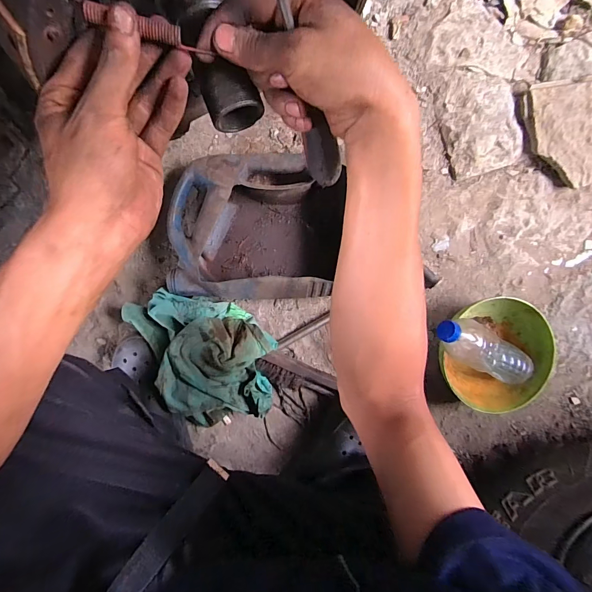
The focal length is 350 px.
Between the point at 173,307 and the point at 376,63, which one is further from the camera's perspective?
the point at 173,307

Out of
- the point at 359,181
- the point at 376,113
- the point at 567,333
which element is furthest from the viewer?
the point at 567,333

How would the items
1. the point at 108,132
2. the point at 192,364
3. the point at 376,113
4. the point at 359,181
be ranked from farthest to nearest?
the point at 192,364 → the point at 359,181 → the point at 376,113 → the point at 108,132

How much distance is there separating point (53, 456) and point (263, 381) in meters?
0.336

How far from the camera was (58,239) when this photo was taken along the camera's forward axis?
0.203 metres

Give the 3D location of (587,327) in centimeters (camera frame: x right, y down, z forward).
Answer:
(53.2, 5.8, 64.3)

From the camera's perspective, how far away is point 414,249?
0.274 metres

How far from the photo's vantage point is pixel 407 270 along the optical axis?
277 millimetres

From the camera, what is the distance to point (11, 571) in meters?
0.306

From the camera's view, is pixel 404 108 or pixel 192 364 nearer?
pixel 404 108

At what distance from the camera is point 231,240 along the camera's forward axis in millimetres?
639

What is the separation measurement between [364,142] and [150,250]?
51.2 centimetres

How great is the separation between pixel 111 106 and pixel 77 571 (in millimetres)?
413

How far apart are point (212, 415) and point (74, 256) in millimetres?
454

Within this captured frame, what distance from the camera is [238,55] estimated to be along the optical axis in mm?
224

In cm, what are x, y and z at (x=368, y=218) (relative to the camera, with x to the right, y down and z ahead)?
(5.6, -5.9, 26.9)

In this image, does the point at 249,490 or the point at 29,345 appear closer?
the point at 29,345

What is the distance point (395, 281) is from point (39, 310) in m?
0.243

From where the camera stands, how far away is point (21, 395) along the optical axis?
0.227 m

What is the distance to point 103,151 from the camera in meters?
0.201

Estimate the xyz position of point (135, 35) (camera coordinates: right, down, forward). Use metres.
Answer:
(-0.093, -0.151, 0.205)

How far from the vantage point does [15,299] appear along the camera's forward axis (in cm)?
20.5

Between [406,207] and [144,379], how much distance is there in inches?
19.24
